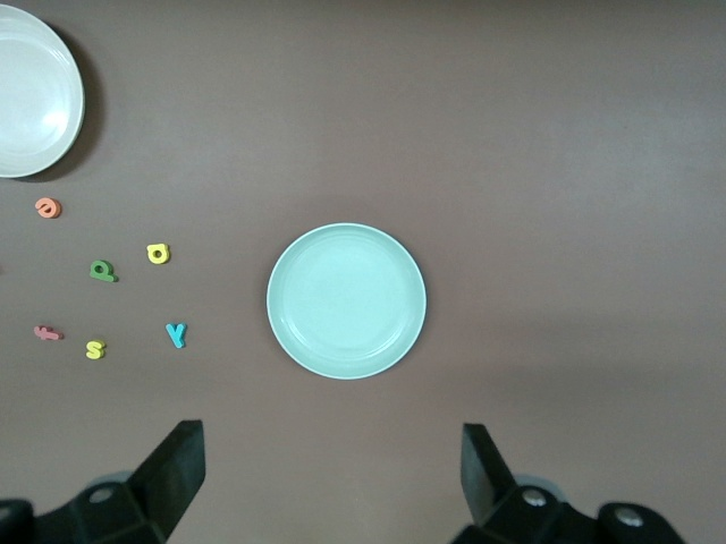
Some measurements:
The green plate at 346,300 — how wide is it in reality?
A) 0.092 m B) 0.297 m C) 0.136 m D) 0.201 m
D

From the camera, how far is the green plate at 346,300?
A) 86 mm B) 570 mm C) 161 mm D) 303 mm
B

